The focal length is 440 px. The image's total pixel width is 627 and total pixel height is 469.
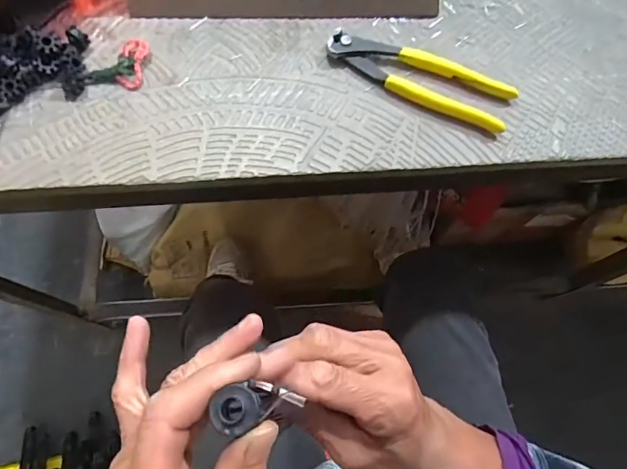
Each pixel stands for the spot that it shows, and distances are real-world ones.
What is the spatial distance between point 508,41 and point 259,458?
41.9cm

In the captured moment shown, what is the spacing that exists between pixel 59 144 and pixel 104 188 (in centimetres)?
5.5

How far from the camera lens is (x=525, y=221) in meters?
1.06

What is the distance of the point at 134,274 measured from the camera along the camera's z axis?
116.7 cm

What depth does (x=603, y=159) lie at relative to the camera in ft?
1.21

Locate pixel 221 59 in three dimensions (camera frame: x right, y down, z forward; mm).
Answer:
(-82, -156, 391)

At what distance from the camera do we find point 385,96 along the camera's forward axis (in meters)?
0.38

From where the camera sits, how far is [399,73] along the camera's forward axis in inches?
15.37

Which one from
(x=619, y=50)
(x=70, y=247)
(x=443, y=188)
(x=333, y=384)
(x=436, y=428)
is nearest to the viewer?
(x=333, y=384)

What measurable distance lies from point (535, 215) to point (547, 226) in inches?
2.32

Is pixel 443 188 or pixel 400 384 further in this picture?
pixel 443 188

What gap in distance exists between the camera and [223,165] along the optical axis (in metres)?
0.35

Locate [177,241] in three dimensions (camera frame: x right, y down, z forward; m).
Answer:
(-0.329, 0.017, 1.054)

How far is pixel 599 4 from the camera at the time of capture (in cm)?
44.1

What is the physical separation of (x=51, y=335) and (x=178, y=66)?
0.97 metres

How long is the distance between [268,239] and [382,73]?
2.434 feet

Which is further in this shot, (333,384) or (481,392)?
(481,392)

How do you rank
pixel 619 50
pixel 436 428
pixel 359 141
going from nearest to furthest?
pixel 436 428 → pixel 359 141 → pixel 619 50

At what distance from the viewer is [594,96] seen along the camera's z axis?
1.293 feet

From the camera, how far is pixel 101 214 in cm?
105.3

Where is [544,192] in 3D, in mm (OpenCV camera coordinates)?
(536, -98, 1016)

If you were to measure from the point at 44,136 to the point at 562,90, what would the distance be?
1.471 ft
